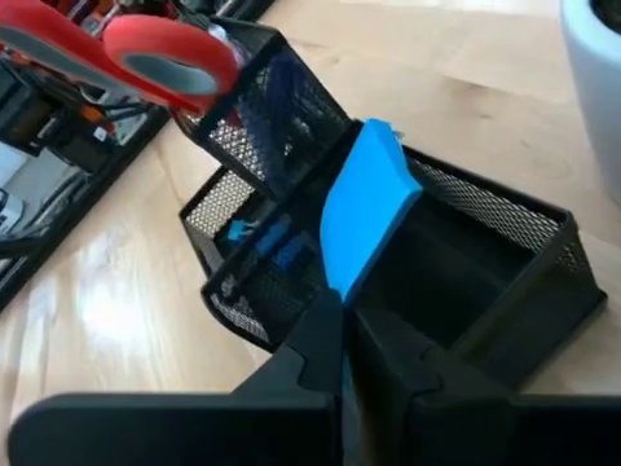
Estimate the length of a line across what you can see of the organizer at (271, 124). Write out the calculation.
Physical size ≈ 5.0 cm
Edge pixels: (212, 155), (296, 55)
Size in the image = √((296 - 212)² + (155 - 55)²) = 131 px
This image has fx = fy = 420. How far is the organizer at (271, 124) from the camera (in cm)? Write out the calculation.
Distance from the camera = focal length · physical size / size in the image = 420 · 5.0 / 131 = 16.0 cm
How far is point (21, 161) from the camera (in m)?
4.738
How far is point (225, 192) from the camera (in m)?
0.275
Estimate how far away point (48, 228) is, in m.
0.523
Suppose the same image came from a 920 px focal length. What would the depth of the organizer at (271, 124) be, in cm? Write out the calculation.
Distance from the camera = focal length · physical size / size in the image = 920 · 5.0 / 131 = 35.1 cm
